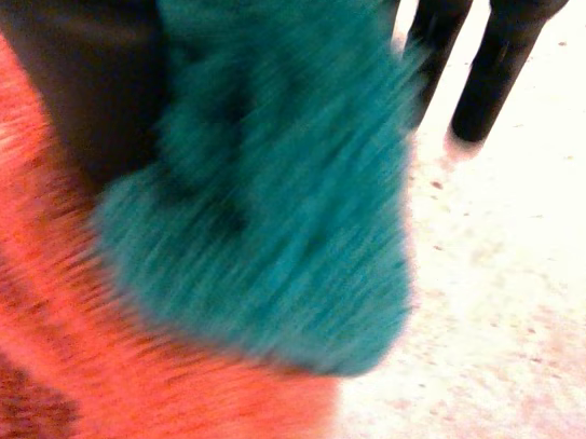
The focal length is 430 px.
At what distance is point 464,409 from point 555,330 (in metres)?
0.16

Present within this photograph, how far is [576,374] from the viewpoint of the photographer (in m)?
0.55

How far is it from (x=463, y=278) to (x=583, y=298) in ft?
0.52

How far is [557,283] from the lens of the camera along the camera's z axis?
540 millimetres

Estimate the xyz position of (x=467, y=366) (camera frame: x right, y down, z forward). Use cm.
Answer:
(22.7, 19.0, 54.8)

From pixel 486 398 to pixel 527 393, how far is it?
54mm

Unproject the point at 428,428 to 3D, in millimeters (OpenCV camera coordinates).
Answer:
(177, 272, 553)

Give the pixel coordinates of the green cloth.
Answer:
(277, 188)

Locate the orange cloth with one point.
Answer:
(94, 382)

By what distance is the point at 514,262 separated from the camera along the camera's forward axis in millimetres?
540

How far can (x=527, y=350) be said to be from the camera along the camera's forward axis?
0.55 metres

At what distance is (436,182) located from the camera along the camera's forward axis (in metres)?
0.54

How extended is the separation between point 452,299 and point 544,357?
0.14m

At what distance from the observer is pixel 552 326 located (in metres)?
0.54

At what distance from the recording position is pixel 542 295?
541mm

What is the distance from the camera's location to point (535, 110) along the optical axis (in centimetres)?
52.9
